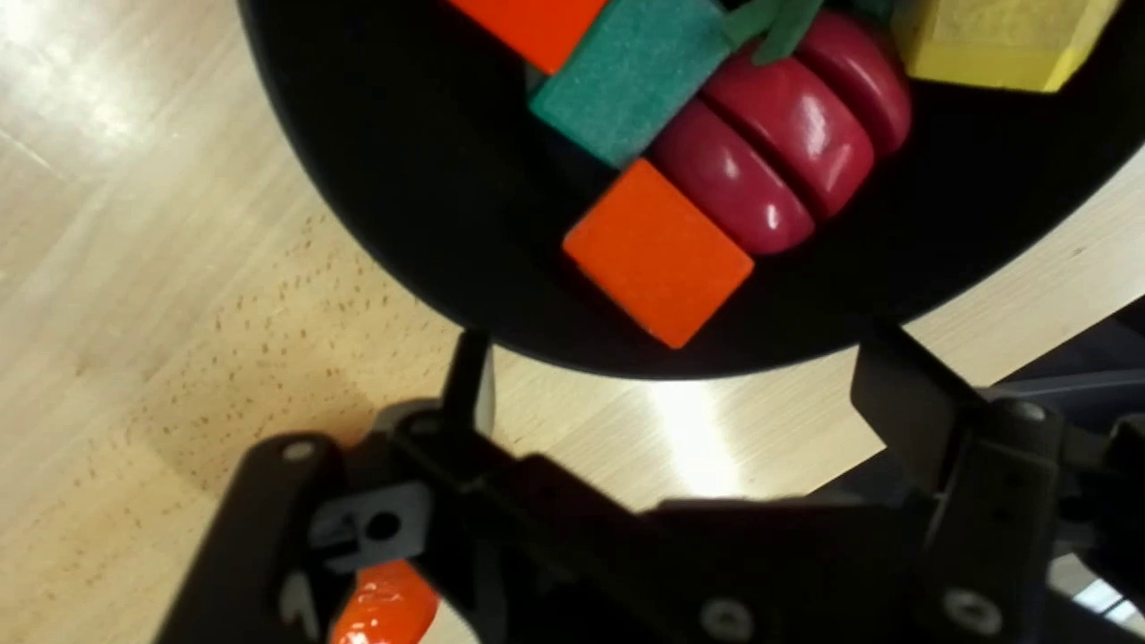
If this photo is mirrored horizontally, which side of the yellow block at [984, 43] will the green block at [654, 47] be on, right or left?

right

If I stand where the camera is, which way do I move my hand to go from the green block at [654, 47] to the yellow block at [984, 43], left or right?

right

